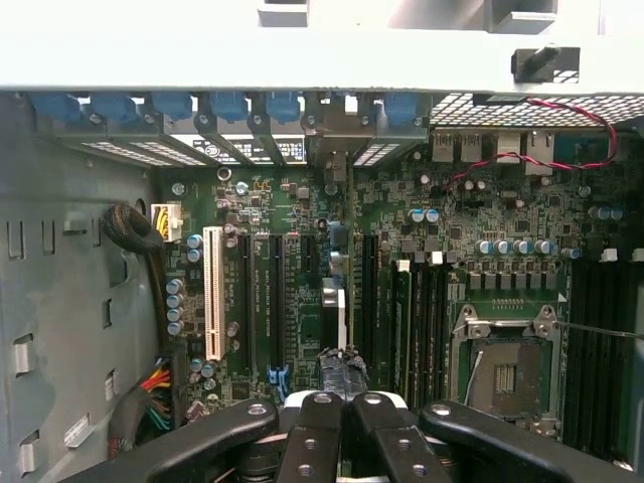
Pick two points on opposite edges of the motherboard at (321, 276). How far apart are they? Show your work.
Real size ~ 27.7 cm
Edge pixels: (166, 268), (574, 290)
Size in pixels = sqrt((574 - 166)**2 + (290 - 268)**2) = 409 px
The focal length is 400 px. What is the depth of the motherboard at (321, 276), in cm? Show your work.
Distance = focal length * real size / size in pixels = 400 * 27.7 / 409 = 27.1 cm
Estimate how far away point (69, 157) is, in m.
0.172
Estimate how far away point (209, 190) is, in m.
0.259
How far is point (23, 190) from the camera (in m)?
0.146
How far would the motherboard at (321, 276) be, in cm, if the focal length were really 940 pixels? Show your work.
Distance = focal length * real size / size in pixels = 940 * 27.7 / 409 = 63.7 cm
